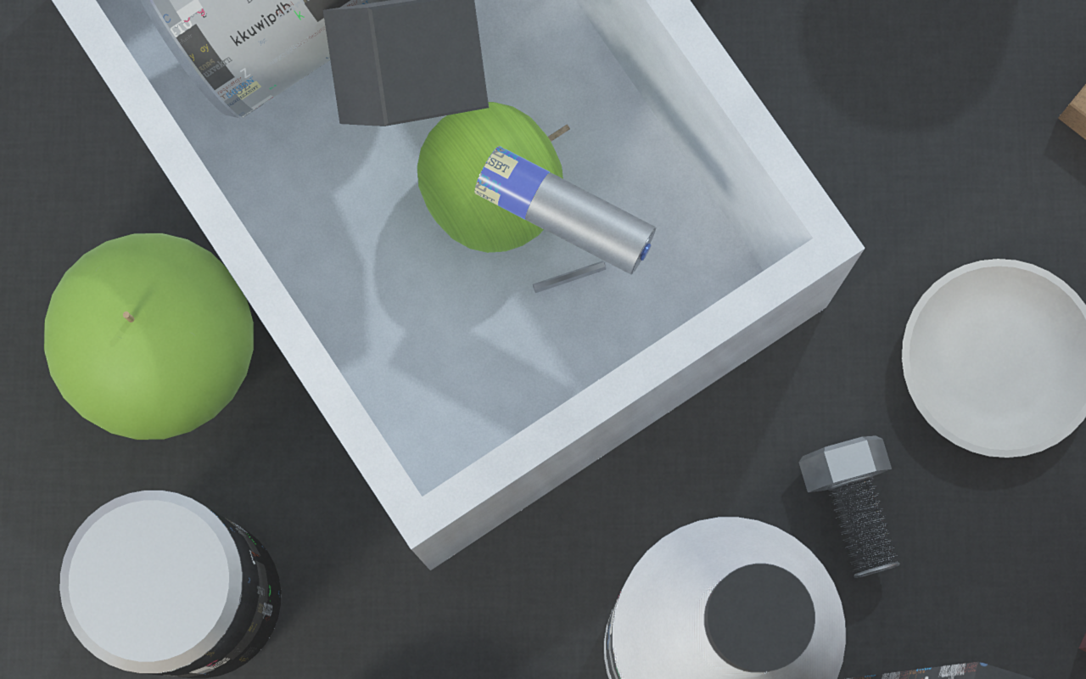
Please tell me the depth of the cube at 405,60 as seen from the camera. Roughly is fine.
82 centimetres.
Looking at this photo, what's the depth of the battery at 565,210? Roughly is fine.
85 centimetres.
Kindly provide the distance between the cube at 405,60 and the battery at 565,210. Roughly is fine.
9 centimetres.
